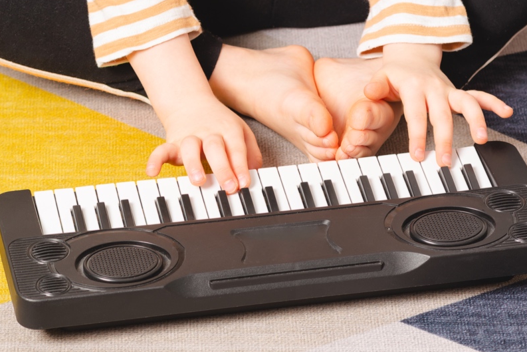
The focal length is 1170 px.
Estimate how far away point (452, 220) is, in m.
0.914
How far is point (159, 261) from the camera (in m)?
0.881
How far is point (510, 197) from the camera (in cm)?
93.2
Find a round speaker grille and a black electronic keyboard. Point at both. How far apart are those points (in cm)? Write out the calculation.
Round speaker grille: at (123, 263), depth ≈ 87.8 cm
Black electronic keyboard: at (273, 237), depth ≈ 90.4 cm
Difference across the image ≈ 11.5 cm
Depth difference = 90.4 - 87.8 = 2.6 cm
Total distance = √(difference across the image² + depth difference²) = √(11.5² + 2.6²) = 11.8 cm
